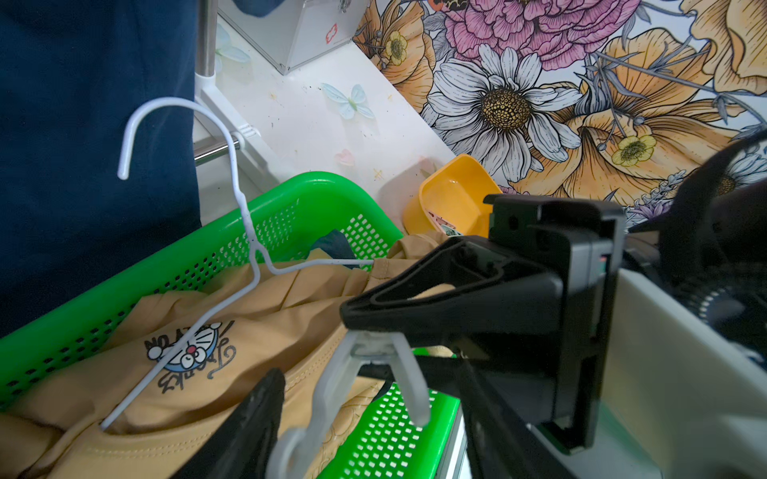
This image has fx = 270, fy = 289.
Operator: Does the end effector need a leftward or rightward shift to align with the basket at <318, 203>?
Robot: Left, no doubt.
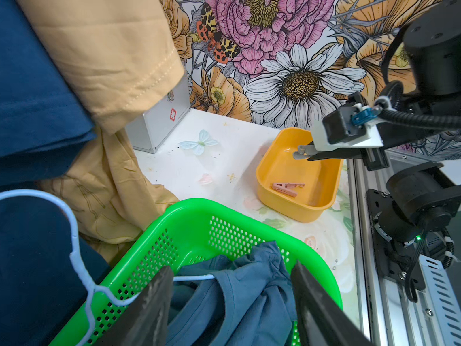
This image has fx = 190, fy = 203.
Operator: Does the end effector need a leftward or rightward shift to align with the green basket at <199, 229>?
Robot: Left, no doubt.
